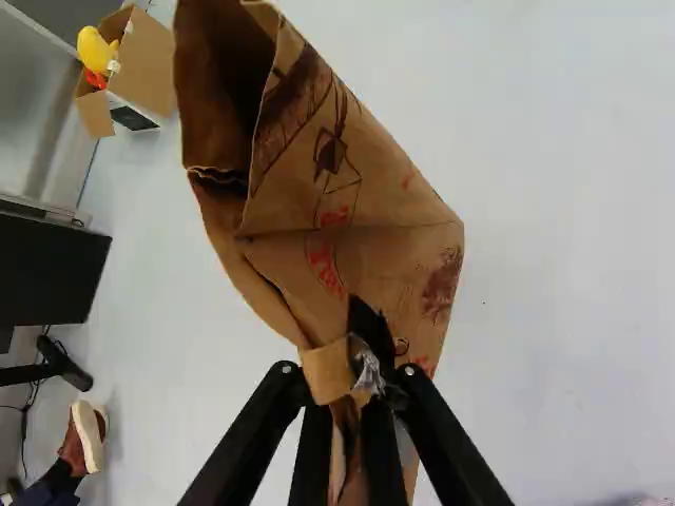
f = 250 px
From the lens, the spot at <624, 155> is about 672 mm away.
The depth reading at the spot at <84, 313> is 1364 mm.
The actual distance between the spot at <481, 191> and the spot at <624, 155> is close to 373 mm.
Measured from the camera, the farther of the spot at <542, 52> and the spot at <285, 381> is the spot at <542, 52>.
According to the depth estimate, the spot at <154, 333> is 1180 mm from the camera.
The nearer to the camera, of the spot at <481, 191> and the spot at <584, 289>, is the spot at <584, 289>.
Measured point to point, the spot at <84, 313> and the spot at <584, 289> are 2208 mm apart.
